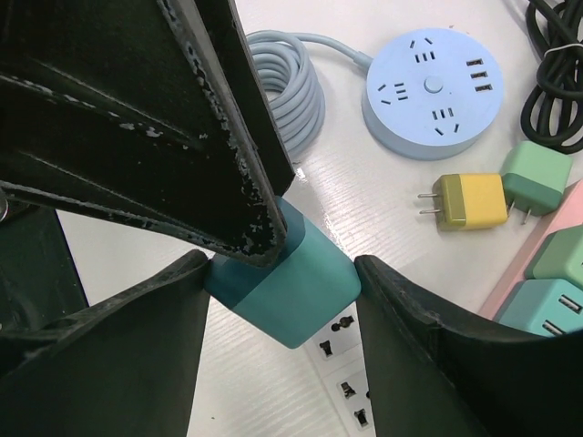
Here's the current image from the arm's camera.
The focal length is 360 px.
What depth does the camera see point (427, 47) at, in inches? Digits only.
11.6

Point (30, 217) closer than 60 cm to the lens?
Yes

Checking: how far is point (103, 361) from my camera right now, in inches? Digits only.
2.4

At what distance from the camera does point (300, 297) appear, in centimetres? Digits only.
12.6

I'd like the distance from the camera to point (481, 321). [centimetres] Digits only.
7.7

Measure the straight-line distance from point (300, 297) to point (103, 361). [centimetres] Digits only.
7.4

